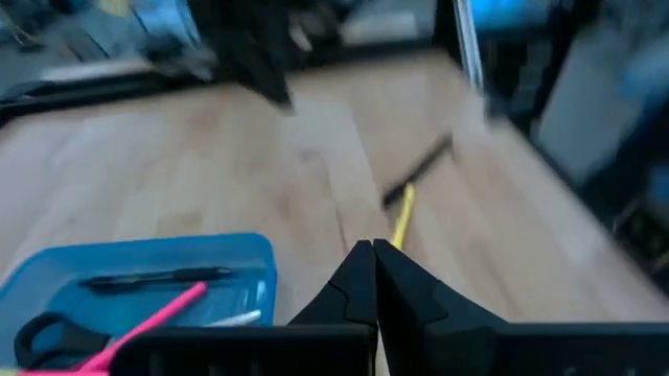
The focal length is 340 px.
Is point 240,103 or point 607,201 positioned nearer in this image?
point 607,201

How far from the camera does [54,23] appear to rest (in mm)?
3574

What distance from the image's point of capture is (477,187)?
0.349m

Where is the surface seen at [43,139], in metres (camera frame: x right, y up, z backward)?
(-0.430, 0.077, -0.490)

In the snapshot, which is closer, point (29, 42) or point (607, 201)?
point (607, 201)

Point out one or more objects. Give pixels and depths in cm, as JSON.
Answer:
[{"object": "black pen", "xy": [158, 279], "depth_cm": 29.4}]

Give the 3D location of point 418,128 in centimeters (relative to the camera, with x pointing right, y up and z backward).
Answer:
(10.4, 8.0, -43.0)

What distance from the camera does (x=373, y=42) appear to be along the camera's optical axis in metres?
0.583

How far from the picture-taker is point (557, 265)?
27.9cm

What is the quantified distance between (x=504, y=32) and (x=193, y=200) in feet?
1.773

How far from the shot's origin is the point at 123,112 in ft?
1.733

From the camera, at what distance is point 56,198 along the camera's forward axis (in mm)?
395

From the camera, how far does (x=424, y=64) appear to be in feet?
1.814

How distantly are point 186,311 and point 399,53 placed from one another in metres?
0.505

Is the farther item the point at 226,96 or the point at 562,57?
the point at 562,57

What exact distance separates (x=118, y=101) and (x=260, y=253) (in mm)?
448

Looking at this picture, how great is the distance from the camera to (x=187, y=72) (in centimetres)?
56.3

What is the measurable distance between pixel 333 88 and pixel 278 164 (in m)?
0.186
